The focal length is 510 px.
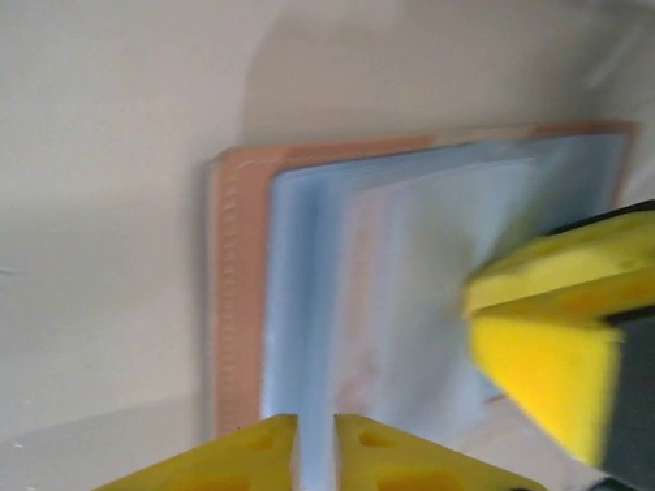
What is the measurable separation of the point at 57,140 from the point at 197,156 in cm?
2.6

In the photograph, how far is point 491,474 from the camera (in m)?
0.068

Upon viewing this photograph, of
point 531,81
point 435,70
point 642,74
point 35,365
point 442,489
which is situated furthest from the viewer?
point 642,74

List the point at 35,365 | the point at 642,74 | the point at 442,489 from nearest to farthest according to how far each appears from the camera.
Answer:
the point at 442,489 → the point at 35,365 → the point at 642,74

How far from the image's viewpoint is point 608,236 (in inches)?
5.97

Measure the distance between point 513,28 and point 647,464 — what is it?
11.0 centimetres

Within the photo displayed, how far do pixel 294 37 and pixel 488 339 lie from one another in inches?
3.46

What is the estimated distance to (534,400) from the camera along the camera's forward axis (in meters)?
0.125

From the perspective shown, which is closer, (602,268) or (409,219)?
(409,219)

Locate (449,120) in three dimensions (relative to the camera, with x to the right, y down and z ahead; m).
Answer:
(0.032, -0.033, 0.137)

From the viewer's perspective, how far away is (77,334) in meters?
0.103

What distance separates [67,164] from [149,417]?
0.208 ft

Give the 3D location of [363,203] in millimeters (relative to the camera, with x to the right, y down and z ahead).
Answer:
(8, -10, 118)

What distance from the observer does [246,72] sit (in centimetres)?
10.2

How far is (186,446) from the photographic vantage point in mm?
130

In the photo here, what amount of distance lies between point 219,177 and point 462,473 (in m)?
0.071

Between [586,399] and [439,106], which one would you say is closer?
[586,399]

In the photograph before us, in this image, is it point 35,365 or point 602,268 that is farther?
point 602,268

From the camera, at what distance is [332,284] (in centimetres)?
12.3

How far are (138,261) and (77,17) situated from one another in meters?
0.046

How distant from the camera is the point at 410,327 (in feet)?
0.470

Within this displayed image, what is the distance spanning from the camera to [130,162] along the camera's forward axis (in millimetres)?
96

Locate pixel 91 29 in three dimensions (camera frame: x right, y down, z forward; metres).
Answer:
(-0.040, -0.036, 0.084)
